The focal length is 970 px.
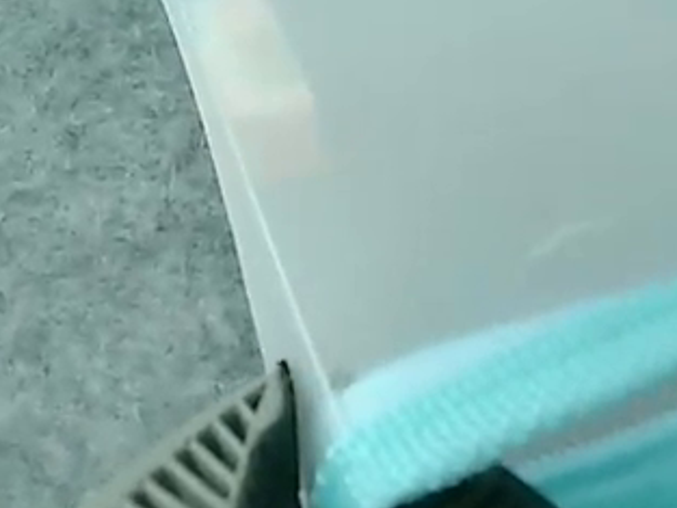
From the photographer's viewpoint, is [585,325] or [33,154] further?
[33,154]

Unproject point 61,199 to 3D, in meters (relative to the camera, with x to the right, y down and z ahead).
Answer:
(-0.060, -0.012, 0.219)

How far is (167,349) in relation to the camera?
203 mm

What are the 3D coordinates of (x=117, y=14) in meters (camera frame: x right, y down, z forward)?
(-0.052, -0.057, 0.238)

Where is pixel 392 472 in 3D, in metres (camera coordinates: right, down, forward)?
(0.006, 0.024, 0.105)

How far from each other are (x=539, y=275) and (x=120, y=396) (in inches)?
3.44

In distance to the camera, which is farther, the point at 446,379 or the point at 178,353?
the point at 178,353

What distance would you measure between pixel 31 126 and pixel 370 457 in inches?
5.92

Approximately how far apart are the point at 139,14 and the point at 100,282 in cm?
6.9

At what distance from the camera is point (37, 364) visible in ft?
0.67

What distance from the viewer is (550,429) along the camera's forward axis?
10.8cm

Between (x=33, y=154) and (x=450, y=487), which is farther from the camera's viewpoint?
(x=33, y=154)

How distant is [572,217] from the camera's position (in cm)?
19.1

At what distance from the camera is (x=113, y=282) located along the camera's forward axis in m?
0.21

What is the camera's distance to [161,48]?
0.23 metres

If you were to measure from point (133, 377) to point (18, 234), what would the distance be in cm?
4.3

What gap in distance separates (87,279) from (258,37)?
6.6cm

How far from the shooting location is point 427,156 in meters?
0.20

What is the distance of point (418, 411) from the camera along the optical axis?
10.8 centimetres

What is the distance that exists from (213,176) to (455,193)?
5.6 cm

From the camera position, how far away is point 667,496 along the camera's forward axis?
0.13 metres
